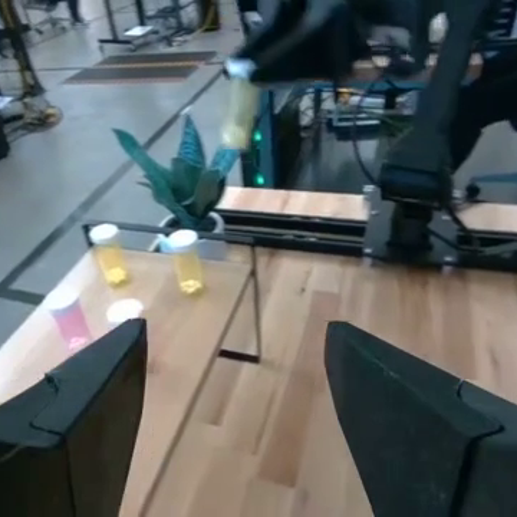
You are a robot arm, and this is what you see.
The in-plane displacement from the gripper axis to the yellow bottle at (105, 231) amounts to 109 mm left and 76 mm down.
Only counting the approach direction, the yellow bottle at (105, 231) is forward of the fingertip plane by 353 mm.
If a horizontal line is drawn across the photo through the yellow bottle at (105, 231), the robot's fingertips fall below it.
